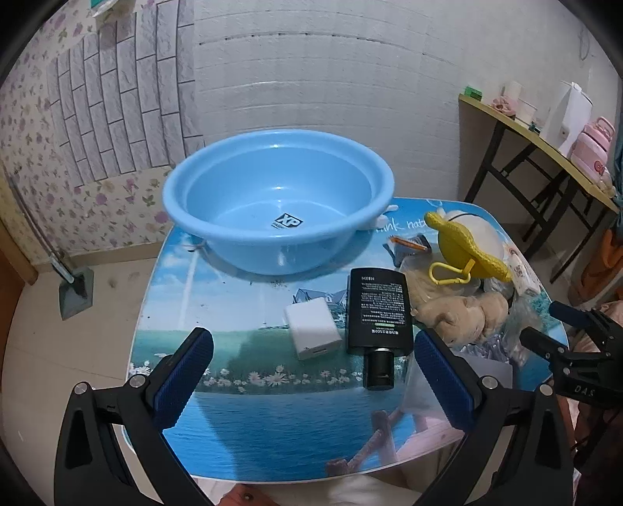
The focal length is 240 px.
Camera-wise, the black bottle or the empty blue basin, which is closer?

The black bottle

What depth does the camera see the white charger at?

7.6 inches

For a two-finger grasp, how wide is the white charger?

1.5 inches

